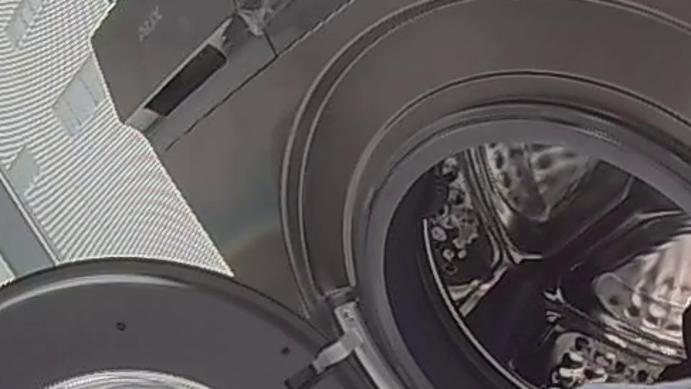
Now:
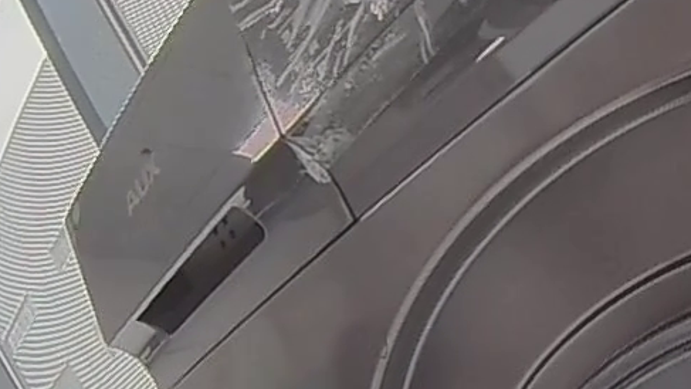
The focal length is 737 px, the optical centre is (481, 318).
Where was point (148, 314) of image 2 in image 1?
[152, 104]
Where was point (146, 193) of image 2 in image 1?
[152, 30]
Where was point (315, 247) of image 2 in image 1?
[255, 69]
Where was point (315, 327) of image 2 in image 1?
[255, 114]
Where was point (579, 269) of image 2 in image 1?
[389, 90]
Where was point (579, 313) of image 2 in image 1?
[390, 113]
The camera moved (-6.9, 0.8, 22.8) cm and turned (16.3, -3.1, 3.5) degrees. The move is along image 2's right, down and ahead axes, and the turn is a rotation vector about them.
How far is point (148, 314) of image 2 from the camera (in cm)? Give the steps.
Match in image 1: (152, 104)
Lens distortion: too large to triangulate
Depth ≈ 35.5 cm
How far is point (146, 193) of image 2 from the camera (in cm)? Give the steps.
Match in image 1: (152, 30)
Lens distortion: too large to triangulate
Depth ≈ 32.3 cm
